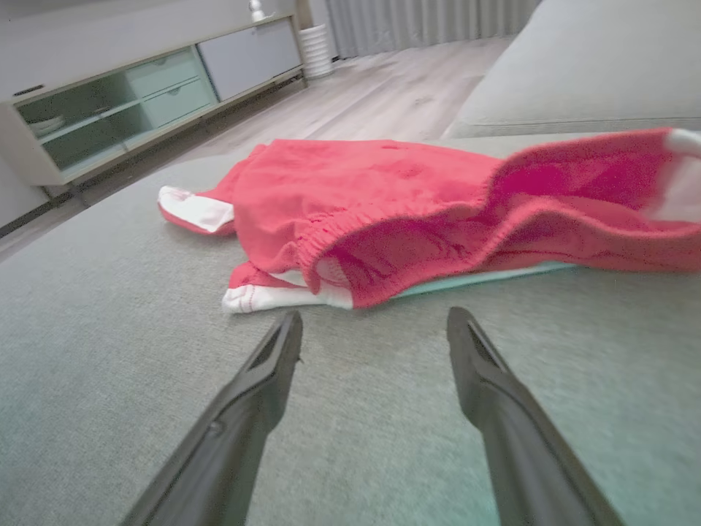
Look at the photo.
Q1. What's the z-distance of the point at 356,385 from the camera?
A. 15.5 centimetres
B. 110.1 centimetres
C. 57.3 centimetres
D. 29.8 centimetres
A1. A

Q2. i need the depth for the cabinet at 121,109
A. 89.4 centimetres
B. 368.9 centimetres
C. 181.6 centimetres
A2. C

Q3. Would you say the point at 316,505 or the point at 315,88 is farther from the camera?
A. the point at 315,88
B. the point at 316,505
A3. A

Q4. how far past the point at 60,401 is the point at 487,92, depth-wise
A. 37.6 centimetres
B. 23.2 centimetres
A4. A

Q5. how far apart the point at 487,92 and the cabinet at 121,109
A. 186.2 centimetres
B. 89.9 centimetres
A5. A

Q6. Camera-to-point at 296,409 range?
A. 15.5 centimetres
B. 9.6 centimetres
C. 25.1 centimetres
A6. A

